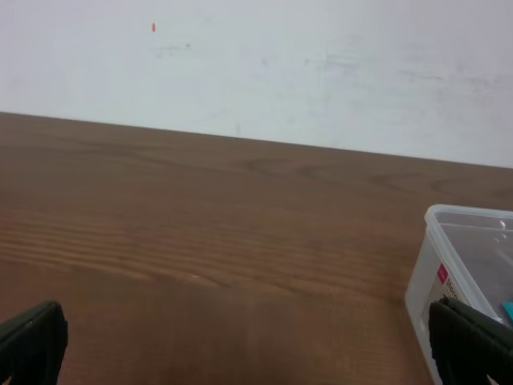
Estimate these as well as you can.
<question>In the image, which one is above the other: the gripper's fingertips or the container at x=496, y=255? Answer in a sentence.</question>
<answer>The container at x=496, y=255 appears above the gripper's fingertips in the image.</answer>
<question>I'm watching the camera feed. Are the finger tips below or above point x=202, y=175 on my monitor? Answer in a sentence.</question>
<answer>In the photo, the finger tips are below point x=202, y=175.</answer>
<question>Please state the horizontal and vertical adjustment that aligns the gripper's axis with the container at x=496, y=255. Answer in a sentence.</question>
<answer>To center the container at x=496, y=255 on the tool axis, the gripper moves 215 mm to the right and 116 mm down.</answer>
